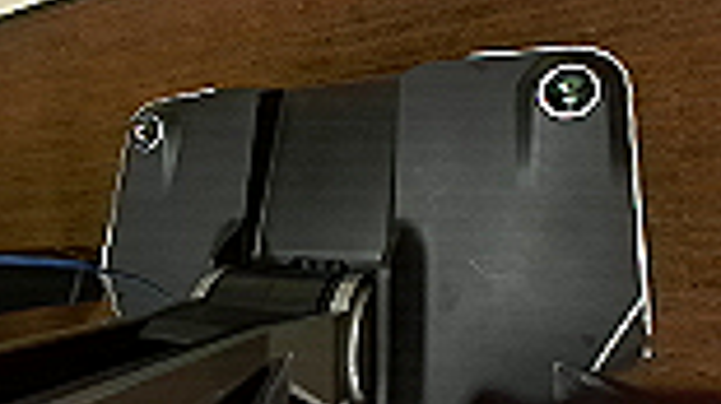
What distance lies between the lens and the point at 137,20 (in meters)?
1.027

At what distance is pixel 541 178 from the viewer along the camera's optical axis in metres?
0.403

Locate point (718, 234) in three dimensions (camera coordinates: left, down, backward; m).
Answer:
(-0.496, 0.045, -0.569)

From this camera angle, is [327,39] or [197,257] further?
[327,39]

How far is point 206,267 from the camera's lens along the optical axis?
0.528 metres

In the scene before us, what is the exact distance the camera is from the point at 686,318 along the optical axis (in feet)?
1.867

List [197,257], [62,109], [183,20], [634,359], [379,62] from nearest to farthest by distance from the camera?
[634,359], [197,257], [379,62], [183,20], [62,109]

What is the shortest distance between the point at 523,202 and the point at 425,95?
0.512 ft

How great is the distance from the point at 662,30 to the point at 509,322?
0.543 meters

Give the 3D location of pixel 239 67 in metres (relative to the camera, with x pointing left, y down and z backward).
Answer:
(0.256, -0.287, -0.894)

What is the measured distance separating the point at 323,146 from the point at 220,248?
17.9 centimetres

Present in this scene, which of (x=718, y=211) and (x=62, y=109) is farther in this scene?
(x=62, y=109)

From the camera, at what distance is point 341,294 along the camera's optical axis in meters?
0.368

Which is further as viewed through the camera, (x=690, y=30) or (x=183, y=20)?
(x=183, y=20)

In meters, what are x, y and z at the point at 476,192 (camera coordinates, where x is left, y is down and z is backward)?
(-0.117, -0.010, -0.422)

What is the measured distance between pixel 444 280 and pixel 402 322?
0.059m

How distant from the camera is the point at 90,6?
43.31 inches

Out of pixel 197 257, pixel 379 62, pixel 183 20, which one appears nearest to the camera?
pixel 197 257

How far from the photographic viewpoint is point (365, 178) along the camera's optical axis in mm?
505

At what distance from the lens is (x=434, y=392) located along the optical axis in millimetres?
400

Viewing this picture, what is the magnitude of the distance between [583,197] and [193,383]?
354mm

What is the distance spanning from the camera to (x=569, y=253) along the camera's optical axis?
38.6 cm

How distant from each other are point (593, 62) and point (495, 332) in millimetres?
278
